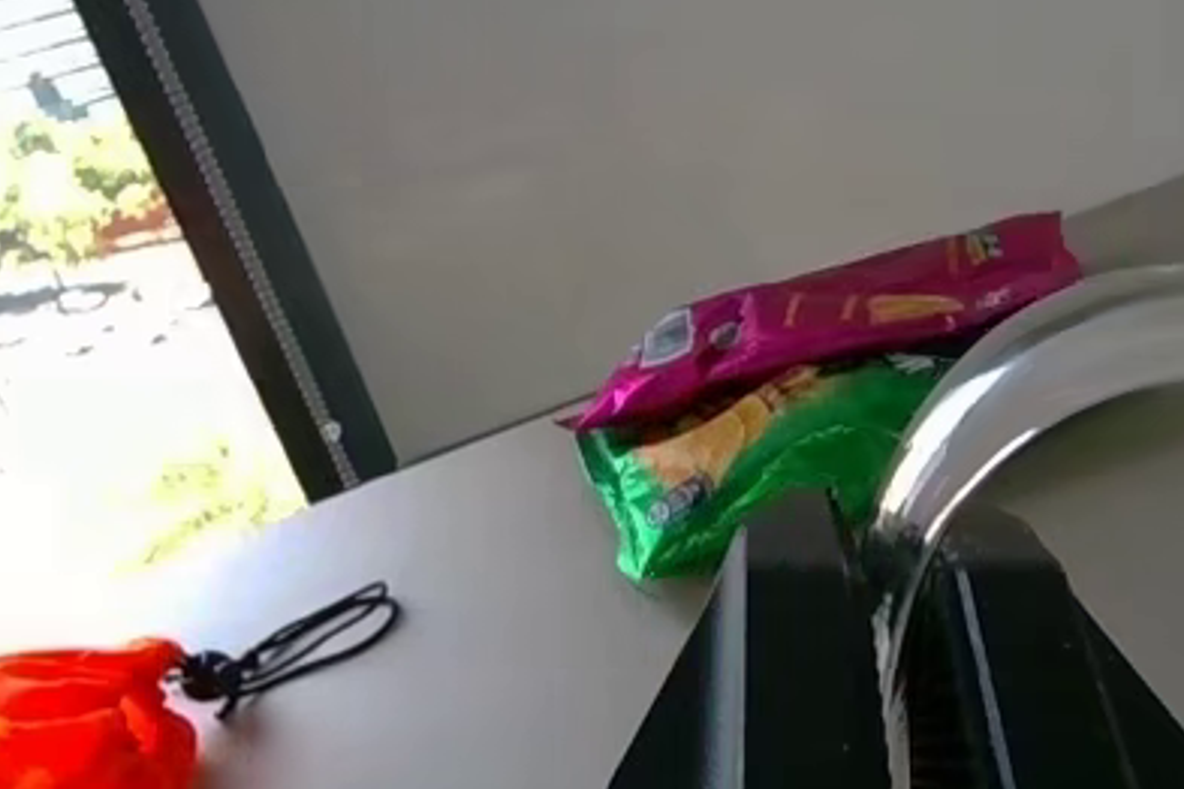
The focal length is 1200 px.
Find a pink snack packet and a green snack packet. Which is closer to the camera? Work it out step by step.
Pink snack packet: at (676, 359), depth ≈ 44.2 cm
Green snack packet: at (676, 486), depth ≈ 38.1 cm
Comparison: 38.1 < 44.2
Closer: green snack packet
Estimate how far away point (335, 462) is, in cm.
64.8
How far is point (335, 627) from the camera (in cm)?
39.9
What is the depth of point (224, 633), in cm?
42.6
